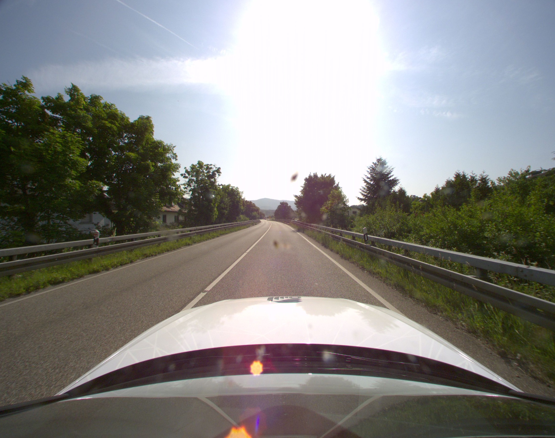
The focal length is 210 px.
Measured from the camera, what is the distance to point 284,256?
8446 mm

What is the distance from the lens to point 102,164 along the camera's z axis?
10266 mm

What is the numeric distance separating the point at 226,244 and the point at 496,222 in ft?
38.5

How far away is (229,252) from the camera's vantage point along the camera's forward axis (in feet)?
31.0

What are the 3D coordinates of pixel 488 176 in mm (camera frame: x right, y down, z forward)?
(17572, -3452, 17599)

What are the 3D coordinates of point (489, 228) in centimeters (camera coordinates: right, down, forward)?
(516, 25, 514)

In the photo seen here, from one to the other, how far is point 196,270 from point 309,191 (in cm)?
2467

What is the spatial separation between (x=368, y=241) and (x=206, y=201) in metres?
19.0

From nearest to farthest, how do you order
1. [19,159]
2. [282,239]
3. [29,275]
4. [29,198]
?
[29,275] → [19,159] → [29,198] → [282,239]

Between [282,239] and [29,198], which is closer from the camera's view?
[29,198]

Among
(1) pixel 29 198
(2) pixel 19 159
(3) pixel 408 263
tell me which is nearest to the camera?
(3) pixel 408 263

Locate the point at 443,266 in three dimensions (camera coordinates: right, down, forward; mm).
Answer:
(3385, 1004, 4334)

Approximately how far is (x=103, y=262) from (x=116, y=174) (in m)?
7.36

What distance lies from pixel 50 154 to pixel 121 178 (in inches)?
145

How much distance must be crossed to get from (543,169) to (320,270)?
713 inches

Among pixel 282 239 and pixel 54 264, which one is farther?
pixel 282 239

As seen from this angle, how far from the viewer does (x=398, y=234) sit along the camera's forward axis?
8.64 m

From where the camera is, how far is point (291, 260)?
7.63 metres

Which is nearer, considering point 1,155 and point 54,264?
point 54,264

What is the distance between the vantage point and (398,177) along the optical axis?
1605 inches

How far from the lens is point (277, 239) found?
50.2ft

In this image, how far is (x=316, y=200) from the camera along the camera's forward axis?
97.1 ft

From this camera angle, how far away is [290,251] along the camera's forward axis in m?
9.55
